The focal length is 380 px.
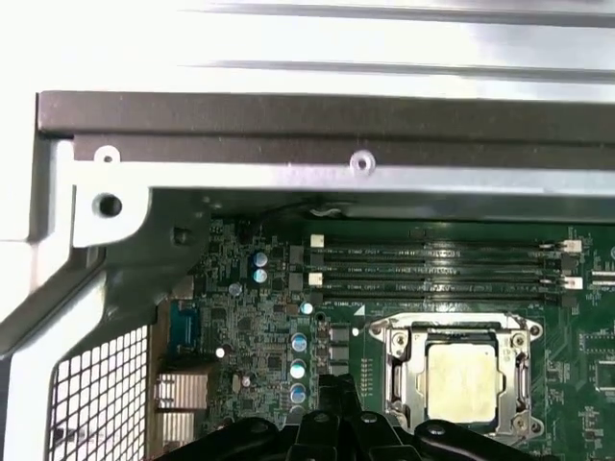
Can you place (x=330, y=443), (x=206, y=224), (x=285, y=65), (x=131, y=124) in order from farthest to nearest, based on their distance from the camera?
(x=285, y=65), (x=206, y=224), (x=330, y=443), (x=131, y=124)

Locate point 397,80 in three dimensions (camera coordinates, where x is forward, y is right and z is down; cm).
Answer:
(24.2, 5.8, -9.9)

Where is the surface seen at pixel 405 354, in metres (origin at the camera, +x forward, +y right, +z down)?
(0.215, 0.056, 0.067)

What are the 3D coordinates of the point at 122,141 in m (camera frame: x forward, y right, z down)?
(0.074, -0.036, -0.018)

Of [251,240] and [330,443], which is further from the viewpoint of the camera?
[251,240]

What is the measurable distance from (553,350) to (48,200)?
0.844 feet

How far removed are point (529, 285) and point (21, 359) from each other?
0.24m

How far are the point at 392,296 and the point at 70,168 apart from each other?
0.18m

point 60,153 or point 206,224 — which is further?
point 206,224

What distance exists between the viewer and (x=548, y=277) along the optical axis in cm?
21.8

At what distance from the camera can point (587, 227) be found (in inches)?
8.96

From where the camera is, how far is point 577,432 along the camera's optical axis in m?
0.22

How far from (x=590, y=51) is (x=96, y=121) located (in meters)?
0.31

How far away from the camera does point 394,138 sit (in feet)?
0.24

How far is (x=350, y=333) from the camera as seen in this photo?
8.65 inches

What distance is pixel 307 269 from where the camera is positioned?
21.9 centimetres

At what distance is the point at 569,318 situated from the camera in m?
0.22

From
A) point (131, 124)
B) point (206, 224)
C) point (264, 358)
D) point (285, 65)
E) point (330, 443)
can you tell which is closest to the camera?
point (131, 124)

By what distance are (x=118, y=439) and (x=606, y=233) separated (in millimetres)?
281

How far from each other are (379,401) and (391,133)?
186 millimetres

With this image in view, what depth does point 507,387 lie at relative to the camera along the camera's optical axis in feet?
0.70

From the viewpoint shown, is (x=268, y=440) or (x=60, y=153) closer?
(x=60, y=153)

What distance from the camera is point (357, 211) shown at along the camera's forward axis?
216 millimetres
